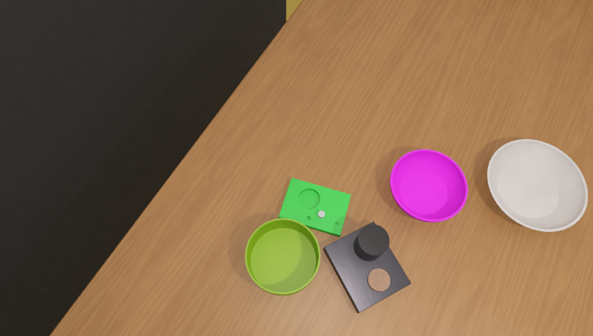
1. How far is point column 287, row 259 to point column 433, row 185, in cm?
21 centimeters
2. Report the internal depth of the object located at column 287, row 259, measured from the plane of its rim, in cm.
3 centimeters
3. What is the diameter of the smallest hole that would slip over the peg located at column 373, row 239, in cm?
3 centimeters
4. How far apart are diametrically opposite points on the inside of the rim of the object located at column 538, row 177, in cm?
11 centimeters
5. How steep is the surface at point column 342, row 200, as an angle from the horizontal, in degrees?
0°
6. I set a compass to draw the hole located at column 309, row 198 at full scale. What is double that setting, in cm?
3 centimeters
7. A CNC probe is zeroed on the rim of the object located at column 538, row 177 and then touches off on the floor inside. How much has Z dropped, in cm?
2 centimeters
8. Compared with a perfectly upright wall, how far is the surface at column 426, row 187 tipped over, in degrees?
90°
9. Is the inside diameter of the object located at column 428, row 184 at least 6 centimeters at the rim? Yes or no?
yes
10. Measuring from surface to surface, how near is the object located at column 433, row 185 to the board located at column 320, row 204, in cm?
5 centimeters
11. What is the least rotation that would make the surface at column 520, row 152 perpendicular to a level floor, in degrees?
47°
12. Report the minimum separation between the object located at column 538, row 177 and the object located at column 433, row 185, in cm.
3 centimeters
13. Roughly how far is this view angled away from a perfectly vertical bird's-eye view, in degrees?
23°
